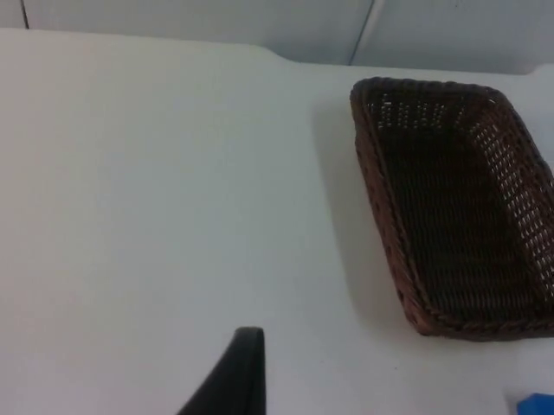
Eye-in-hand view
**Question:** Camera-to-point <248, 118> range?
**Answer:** Estimated at 58.9cm.

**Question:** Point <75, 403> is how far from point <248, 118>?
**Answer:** Close to 33.7cm.

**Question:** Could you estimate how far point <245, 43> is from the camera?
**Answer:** Maybe 66.6cm.

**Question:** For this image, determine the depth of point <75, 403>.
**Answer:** Its depth is about 38.1cm.

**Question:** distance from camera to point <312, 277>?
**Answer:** The depth is 48.4cm.

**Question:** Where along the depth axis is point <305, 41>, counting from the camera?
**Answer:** Maybe 67.8cm.

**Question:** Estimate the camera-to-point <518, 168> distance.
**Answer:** 55.5cm, roughly.

